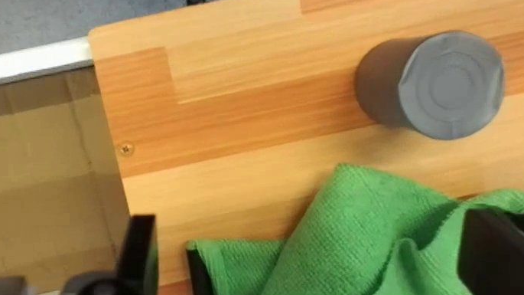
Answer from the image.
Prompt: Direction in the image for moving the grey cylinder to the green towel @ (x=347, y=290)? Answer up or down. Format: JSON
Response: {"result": "down"}

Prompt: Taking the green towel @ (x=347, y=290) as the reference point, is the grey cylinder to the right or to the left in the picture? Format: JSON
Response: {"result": "right"}

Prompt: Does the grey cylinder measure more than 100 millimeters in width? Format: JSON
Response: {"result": false}

